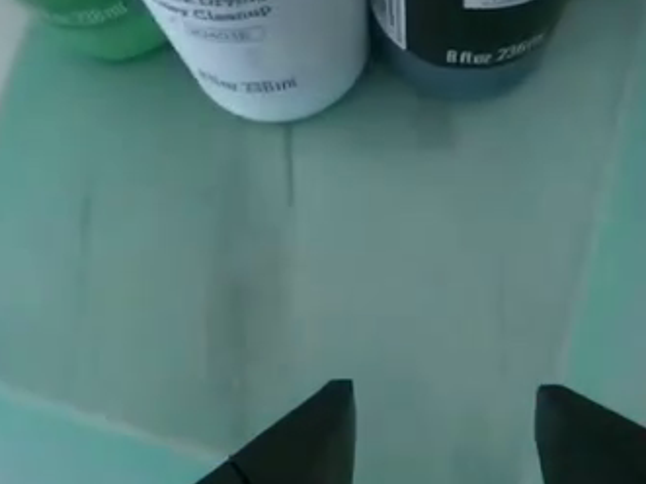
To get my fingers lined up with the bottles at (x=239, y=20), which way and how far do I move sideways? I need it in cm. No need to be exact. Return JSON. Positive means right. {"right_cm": -4}
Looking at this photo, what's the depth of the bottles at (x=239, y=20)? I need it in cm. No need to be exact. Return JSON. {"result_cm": 13}
